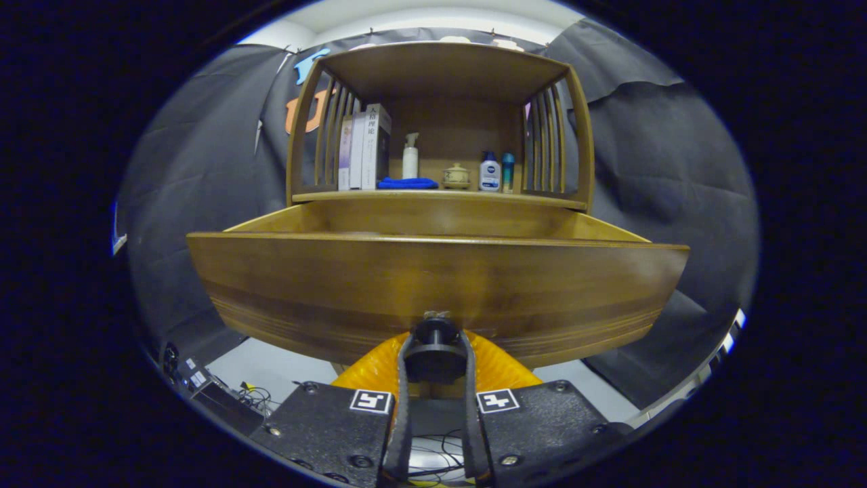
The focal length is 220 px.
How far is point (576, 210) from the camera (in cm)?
34.3
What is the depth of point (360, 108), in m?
0.533
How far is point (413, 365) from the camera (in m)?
0.106
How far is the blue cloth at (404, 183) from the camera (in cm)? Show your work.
Physical size ≈ 15.0 cm
Opposite edges: (378, 183), (437, 183)
Size in pixels = 437 − 378 = 59 px
Distance = focal length × physical size ÷ size in pixels = 220 × 15.0 ÷ 59 = 55.9 cm
